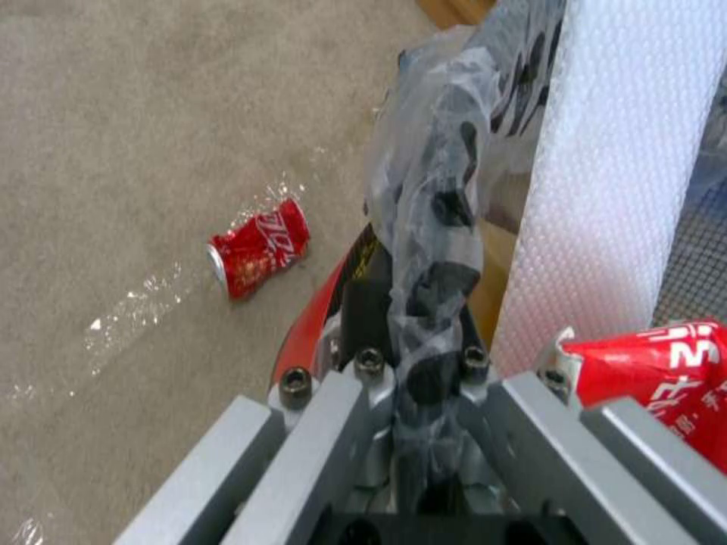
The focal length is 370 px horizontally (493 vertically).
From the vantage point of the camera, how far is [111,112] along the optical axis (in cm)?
50.8

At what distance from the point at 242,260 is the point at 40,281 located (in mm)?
219

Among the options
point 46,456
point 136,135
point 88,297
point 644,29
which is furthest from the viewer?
point 136,135

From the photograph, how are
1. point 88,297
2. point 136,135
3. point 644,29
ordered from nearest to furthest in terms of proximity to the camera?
point 644,29
point 88,297
point 136,135

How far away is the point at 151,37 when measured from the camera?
1.872ft

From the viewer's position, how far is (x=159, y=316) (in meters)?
0.435

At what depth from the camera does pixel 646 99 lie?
12.5cm

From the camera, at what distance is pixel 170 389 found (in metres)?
0.412

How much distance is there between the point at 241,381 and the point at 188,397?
0.190 feet

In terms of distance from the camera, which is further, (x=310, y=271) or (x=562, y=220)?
(x=310, y=271)

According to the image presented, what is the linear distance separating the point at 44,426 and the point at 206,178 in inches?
10.96

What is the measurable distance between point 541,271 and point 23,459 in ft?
1.542

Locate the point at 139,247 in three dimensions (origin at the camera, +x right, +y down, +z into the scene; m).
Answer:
(-0.278, -0.022, 0.456)

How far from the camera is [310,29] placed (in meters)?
0.677

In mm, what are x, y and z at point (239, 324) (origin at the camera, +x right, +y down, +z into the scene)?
(-154, 50, 459)

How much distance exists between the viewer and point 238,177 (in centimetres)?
53.0

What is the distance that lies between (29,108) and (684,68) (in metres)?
0.654

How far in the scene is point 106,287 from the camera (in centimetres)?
42.9

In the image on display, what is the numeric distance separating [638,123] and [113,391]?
47.2cm

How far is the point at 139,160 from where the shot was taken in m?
0.496

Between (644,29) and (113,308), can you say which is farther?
(113,308)

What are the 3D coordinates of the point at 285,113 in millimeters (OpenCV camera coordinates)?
(-125, -190, 594)

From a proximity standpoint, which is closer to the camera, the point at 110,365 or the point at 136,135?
the point at 110,365
